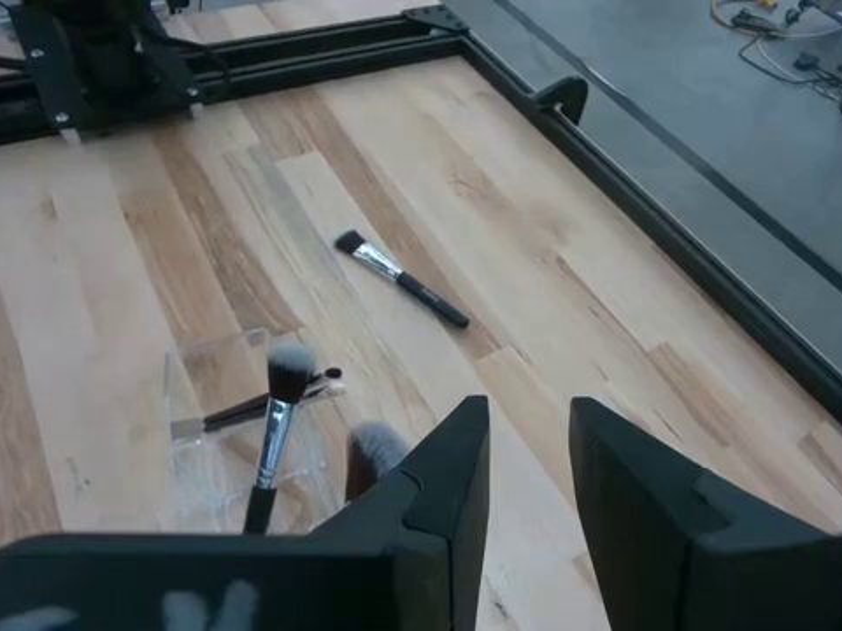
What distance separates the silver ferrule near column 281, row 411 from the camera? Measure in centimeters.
25.9 centimeters.
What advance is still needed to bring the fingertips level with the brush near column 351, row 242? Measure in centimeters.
35.0 centimeters.
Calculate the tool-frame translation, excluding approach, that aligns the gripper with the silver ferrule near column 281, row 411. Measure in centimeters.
9.9 centimeters to the left and 7.5 centimeters down.
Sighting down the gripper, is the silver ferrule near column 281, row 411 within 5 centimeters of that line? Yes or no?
No.
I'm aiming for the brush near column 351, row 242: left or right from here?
Left.
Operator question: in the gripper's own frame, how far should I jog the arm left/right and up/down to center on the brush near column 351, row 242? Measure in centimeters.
11.0 centimeters to the left and 4.7 centimeters down.
